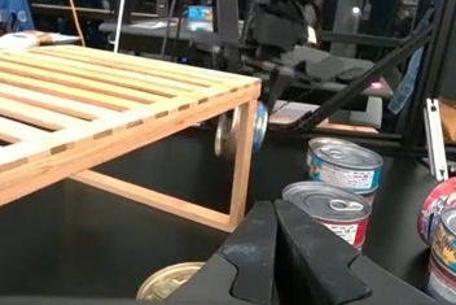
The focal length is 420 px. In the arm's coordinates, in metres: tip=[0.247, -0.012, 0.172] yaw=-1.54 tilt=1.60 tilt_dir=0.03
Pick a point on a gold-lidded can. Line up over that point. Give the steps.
Gold-lidded can: at (159, 282)
Going straight down, the gripper lands: below the image
Gap right in the image ≈ -0.046 m
Gap up in the image ≈ 0.154 m
Image right, in the arm's axes = (cos(yaw), sin(yaw)) = (cos(-1.54), sin(-1.54)) = (0.031, -1.000)
Image up, in the arm's axes = (-sin(yaw), cos(yaw)) = (1.000, 0.031)
Move = gap right × image right + gap up × image up = -0.046 × (0.031, -1.000) + 0.154 × (1.000, 0.031) = (0.153, 0.051) m
Goal = tip + move = (0.247, -0.012) + (0.153, 0.051) = (0.400, 0.039) m
Length of the move = √(0.153² + 0.051²) = 0.161 m
Lined up to begin with (within 0.02 m)? 0.161 ≥ 0.02, so no
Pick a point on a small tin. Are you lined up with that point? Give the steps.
Small tin: at (347, 165)
Going straight down, the gripper lands: below the image
Gap right in the image ≈ 0.133 m
Gap up in the image ≈ 0.349 m
Image right, in the arm's axes = (cos(yaw), sin(yaw)) = (cos(-1.54), sin(-1.54)) = (0.031, -1.000)
Image up, in the arm's axes = (-sin(yaw), cos(yaw)) = (1.000, 0.031)
Move = gap right × image right + gap up × image up = 0.133 × (0.031, -1.000) + 0.349 × (1.000, 0.031) = (0.353, -0.122) m
Goal = tip + move = (0.247, -0.012) + (0.353, -0.122) = (0.600, -0.134) m
Length of the move = √(0.353² + (-0.122)²) = 0.373 m
Lined up (within 0.02 m)? 0.373 ≥ 0.02, so no
